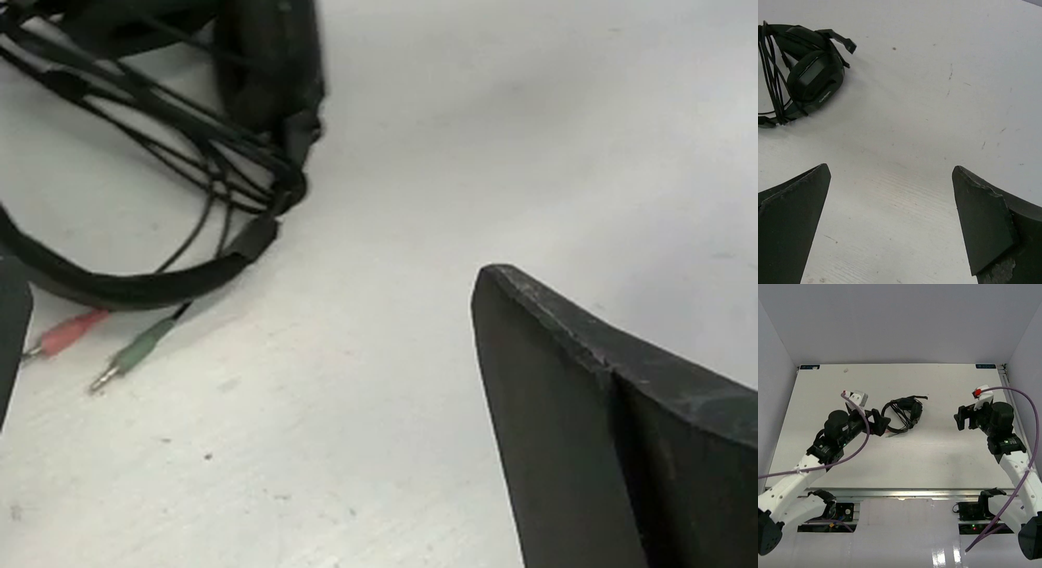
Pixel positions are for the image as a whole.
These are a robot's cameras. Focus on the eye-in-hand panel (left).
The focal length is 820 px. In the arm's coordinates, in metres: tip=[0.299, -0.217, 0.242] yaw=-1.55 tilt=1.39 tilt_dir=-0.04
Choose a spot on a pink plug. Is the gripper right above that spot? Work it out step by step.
Pink plug: pixel (63, 337)
Going straight down, the gripper lands at: (99, 474)
Error right in the picture ≈ -0.022 m
Error up in the picture ≈ 0.055 m
Picture right, in the arm's axes = (cos(yaw), sin(yaw)) = (cos(-1.55), sin(-1.55)) = (0.021, -1.000)
Picture up, in the arm's axes = (-sin(yaw), cos(yaw)) = (1.000, 0.021)
Move = error right * picture right + error up * picture up = -0.022 * (0.021, -1.000) + 0.055 * (1.000, 0.021) = (0.055, 0.023) m
Goal = tip + move = (0.299, -0.217) + (0.055, 0.023) = (0.354, -0.194) m
Length of the move = sqrt(0.055^2 + 0.023^2) = 0.060 m
Lined up (within 0.02 m)? 0.060 >= 0.02, so no
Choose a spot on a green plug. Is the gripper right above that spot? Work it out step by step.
Green plug: pixel (132, 352)
Going straight down, the gripper lands at: (99, 474)
Error right in the picture ≈ 0.008 m
Error up in the picture ≈ 0.052 m
Picture right, in the arm's axes = (cos(yaw), sin(yaw)) = (cos(-1.55), sin(-1.55)) = (0.021, -1.000)
Picture up, in the arm's axes = (-sin(yaw), cos(yaw)) = (1.000, 0.021)
Move = error right * picture right + error up * picture up = 0.008 * (0.021, -1.000) + 0.052 * (1.000, 0.021) = (0.052, -0.007) m
Goal = tip + move = (0.299, -0.217) + (0.052, -0.007) = (0.351, -0.224) m
Length of the move = sqrt(0.052^2 + (-0.007)^2) = 0.052 m
Lined up (within 0.02 m)? 0.052 >= 0.02, so no
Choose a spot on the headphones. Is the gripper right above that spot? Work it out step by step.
Headphones: pixel (147, 78)
Going straight down, the gripper lands at: (99, 474)
Error right in the picture ≈ 0.001 m
Error up in the picture ≈ 0.185 m
Picture right, in the arm's axes = (cos(yaw), sin(yaw)) = (cos(-1.55), sin(-1.55)) = (0.021, -1.000)
Picture up, in the arm's axes = (-sin(yaw), cos(yaw)) = (1.000, 0.021)
Move = error right * picture right + error up * picture up = 0.001 * (0.021, -1.000) + 0.185 * (1.000, 0.021) = (0.185, 0.003) m
Goal = tip + move = (0.299, -0.217) + (0.185, 0.003) = (0.484, -0.214) m
Length of the move = sqrt(0.185^2 + 0.003^2) = 0.185 m
Lined up (within 0.02 m)? 0.185 >= 0.02, so no
